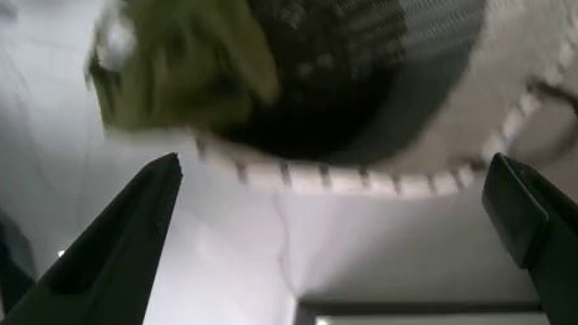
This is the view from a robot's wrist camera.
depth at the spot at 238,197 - 74.6 centimetres
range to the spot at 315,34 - 76.0 centimetres
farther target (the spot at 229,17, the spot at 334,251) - The spot at 334,251
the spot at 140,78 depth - 24.9 centimetres
